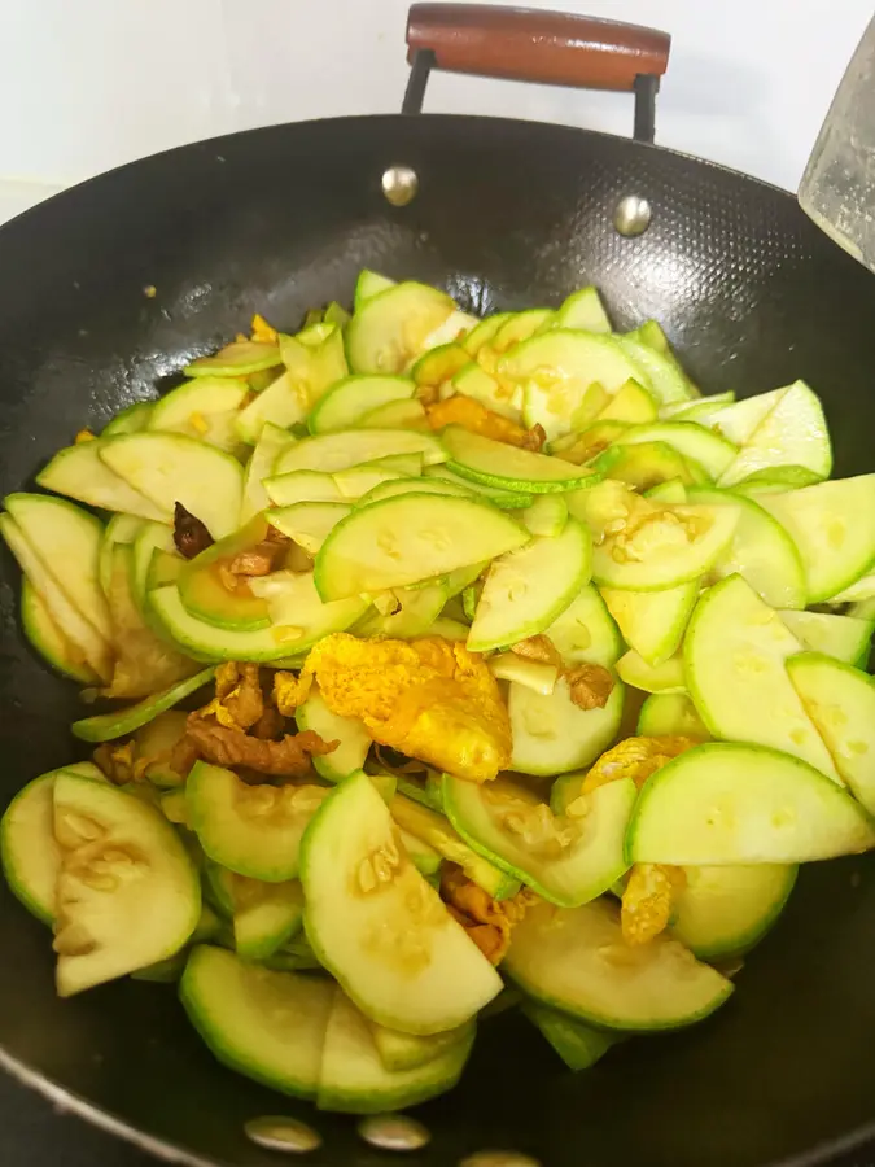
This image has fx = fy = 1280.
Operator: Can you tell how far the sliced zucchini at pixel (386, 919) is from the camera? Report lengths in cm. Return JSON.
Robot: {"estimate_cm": 31.7}
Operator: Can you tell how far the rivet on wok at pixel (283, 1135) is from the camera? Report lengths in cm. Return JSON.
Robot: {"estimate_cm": 27.7}
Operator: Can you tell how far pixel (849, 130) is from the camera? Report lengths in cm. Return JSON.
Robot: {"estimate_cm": 30.0}
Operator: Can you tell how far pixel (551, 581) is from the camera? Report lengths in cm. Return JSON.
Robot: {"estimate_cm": 36.5}
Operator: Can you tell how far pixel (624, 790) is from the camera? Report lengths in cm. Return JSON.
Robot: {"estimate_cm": 33.9}
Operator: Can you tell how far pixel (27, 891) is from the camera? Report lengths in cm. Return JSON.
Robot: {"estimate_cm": 31.8}
